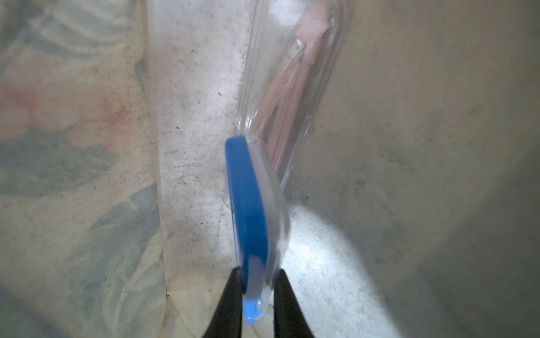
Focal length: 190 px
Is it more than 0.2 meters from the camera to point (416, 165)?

Nope

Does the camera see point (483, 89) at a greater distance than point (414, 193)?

Nope

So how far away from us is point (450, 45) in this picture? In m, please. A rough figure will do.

About 0.07 meters

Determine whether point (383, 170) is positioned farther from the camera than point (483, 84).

Yep

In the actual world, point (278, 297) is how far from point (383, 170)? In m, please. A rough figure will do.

About 0.08 meters

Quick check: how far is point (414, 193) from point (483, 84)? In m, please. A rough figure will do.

About 0.05 meters

